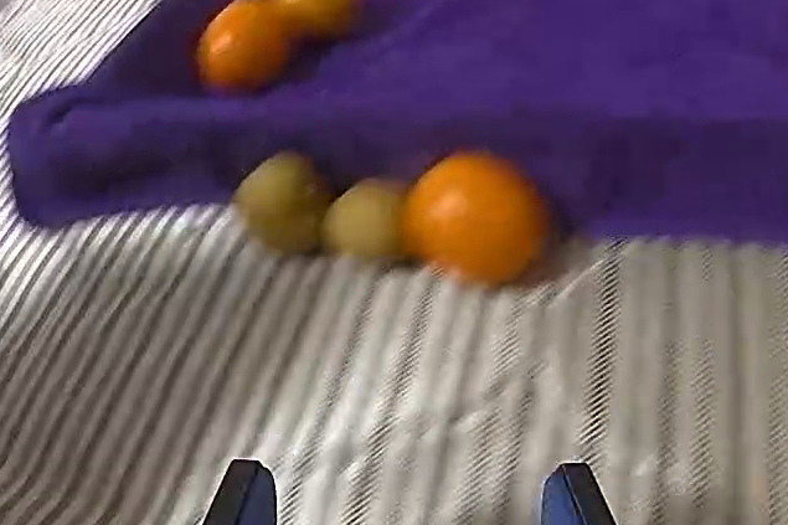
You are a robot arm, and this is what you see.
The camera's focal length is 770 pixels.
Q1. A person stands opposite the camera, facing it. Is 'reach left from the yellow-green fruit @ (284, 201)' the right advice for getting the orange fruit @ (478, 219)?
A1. Yes.

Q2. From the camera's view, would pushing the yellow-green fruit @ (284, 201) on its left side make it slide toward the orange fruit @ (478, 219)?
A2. Yes.

